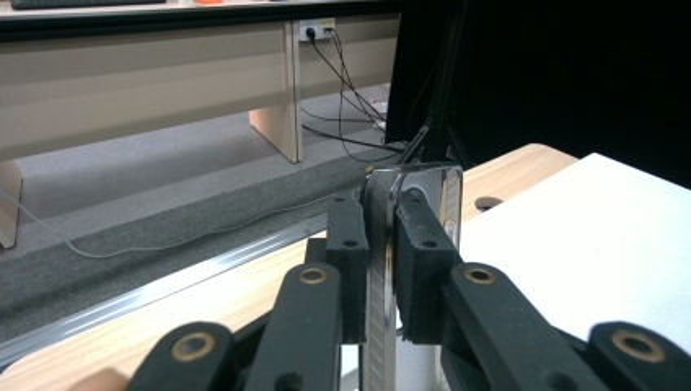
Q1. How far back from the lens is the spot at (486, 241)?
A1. 16.1 inches

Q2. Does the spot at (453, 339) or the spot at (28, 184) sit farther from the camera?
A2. the spot at (28, 184)

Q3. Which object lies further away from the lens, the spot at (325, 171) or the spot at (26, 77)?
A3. the spot at (325, 171)

